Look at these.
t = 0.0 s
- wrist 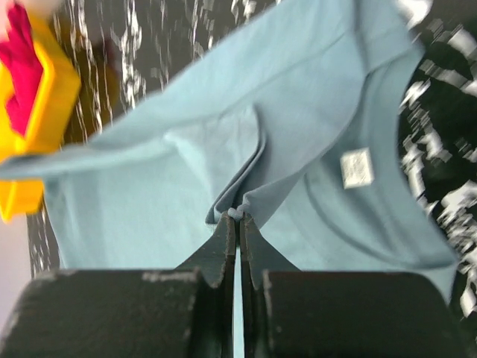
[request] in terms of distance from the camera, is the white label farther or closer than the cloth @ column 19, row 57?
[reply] closer
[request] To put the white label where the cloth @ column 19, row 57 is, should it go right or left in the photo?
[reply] left
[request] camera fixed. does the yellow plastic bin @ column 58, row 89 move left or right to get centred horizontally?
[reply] right
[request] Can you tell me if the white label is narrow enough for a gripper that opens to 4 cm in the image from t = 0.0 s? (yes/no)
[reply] yes
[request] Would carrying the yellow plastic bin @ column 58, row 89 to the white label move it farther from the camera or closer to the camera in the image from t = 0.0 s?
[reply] closer
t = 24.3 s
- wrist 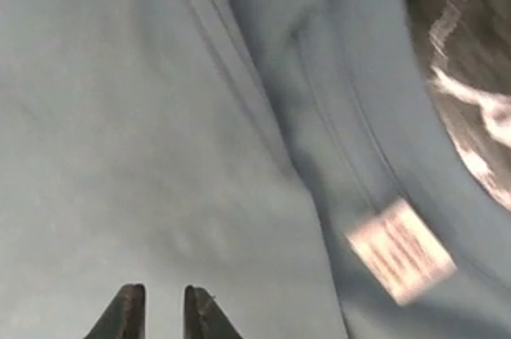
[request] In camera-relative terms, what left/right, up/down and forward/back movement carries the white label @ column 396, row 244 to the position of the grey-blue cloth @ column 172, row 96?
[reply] left by 6.4 cm / up by 4.4 cm / forward by 1.0 cm
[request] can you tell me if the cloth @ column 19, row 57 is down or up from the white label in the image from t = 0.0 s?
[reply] up
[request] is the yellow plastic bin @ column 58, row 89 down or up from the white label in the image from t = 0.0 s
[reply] up
